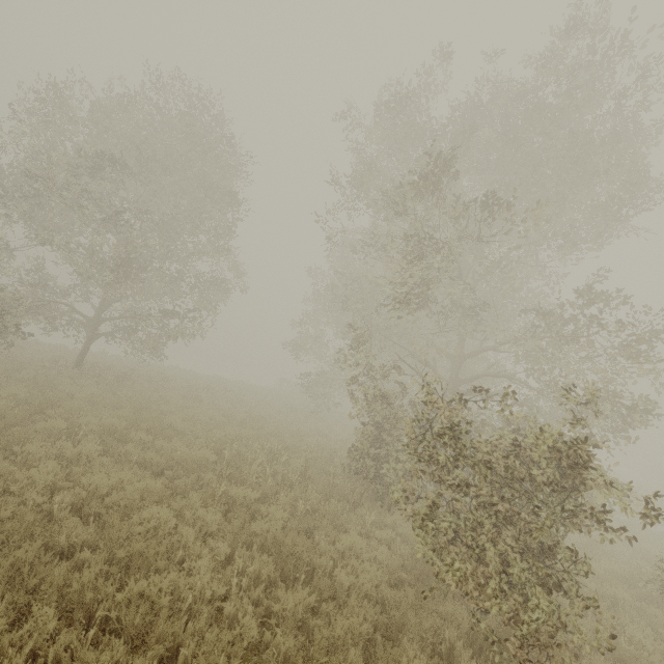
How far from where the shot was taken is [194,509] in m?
6.32

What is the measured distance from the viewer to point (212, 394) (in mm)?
19609

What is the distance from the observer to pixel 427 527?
489 cm

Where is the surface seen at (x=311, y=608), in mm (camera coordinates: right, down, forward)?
(-319, 4363, 5238)

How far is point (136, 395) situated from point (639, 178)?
67.2 feet

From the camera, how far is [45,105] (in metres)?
13.7

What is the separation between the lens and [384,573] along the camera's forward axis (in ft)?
20.7

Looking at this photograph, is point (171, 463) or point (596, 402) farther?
point (171, 463)

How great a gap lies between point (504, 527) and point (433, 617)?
5.93 ft

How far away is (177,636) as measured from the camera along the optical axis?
3822 mm

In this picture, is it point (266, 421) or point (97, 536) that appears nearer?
point (97, 536)

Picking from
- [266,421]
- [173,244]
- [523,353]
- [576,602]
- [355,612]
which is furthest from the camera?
[173,244]

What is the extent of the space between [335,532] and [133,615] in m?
4.08

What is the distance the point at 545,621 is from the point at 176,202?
18365mm

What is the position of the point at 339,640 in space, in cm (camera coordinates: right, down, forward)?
(10, 381, 410)

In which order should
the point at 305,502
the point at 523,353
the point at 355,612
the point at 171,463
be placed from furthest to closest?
the point at 523,353, the point at 171,463, the point at 305,502, the point at 355,612

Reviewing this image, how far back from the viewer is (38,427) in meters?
8.12

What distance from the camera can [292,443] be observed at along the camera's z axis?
45.2 feet

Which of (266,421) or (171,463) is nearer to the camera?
(171,463)

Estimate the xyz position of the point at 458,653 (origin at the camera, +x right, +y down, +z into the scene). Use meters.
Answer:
(1.78, 4.53, 4.69)

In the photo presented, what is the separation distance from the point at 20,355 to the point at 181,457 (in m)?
13.9

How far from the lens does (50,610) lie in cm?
356
